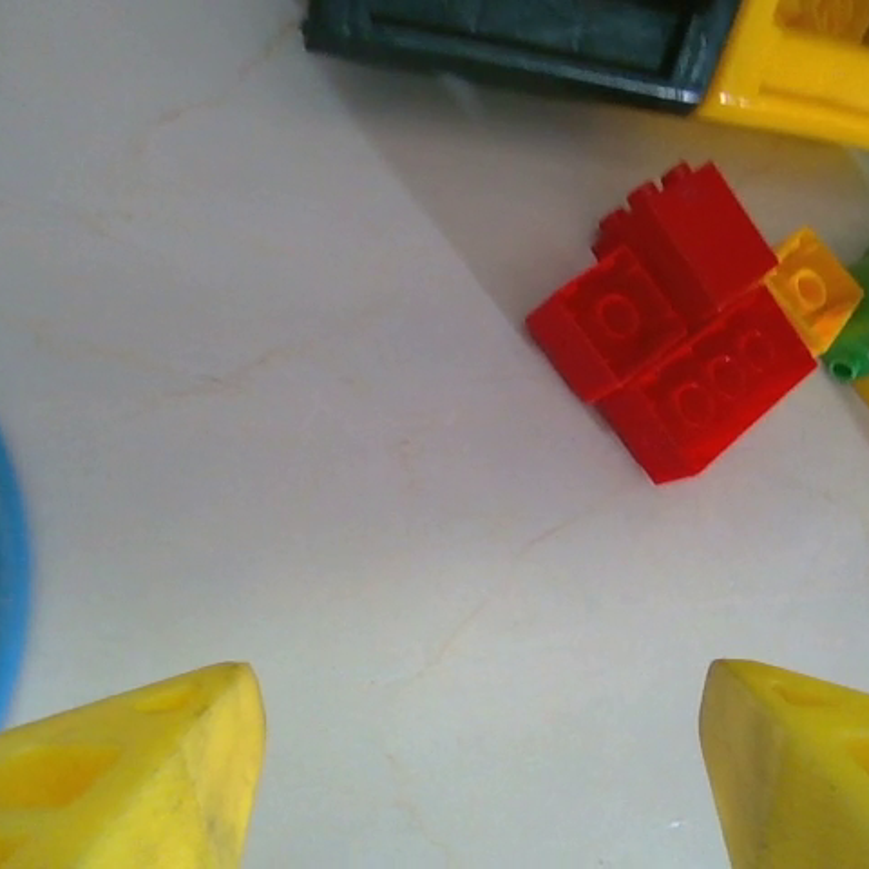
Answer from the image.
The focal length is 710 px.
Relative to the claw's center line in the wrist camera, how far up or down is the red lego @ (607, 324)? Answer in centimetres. 1.3 centimeters up.
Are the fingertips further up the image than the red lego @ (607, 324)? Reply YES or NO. NO.
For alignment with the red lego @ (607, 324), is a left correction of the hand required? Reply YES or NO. NO.
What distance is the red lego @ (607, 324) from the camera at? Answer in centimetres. 19.9 centimeters.
